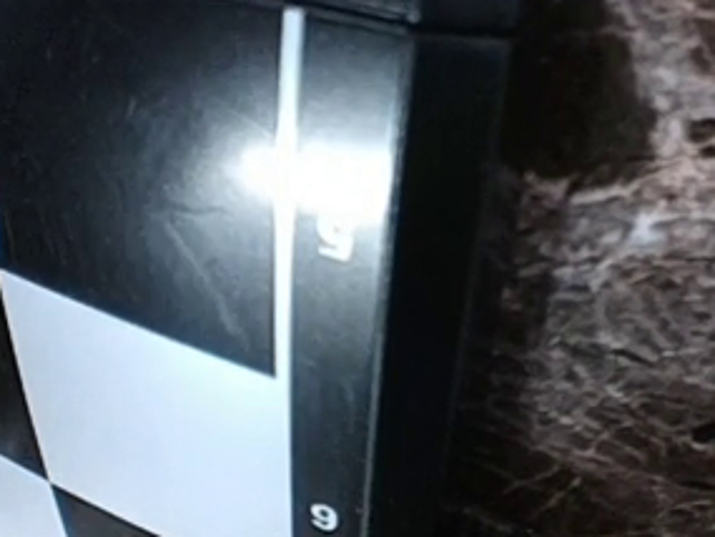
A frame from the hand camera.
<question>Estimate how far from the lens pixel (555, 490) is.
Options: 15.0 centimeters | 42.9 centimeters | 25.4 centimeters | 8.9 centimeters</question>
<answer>8.9 centimeters</answer>
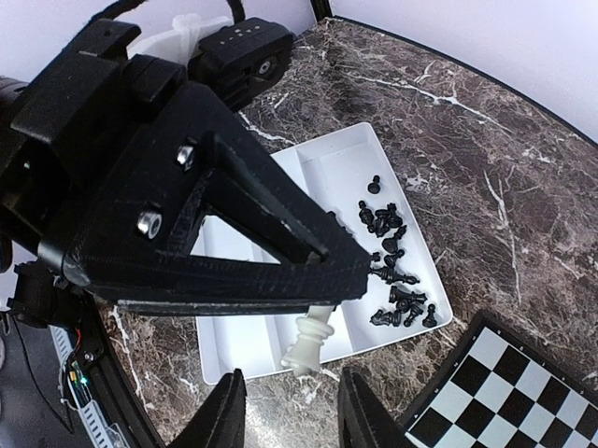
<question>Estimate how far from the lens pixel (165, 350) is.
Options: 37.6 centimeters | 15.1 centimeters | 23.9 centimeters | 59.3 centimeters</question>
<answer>37.6 centimeters</answer>
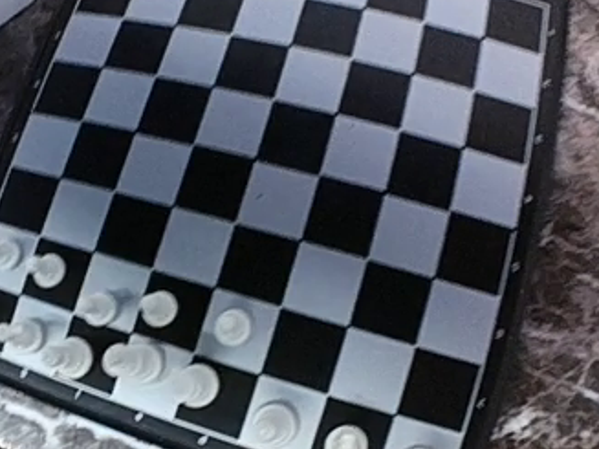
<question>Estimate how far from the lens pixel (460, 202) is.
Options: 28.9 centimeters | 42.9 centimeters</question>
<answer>28.9 centimeters</answer>
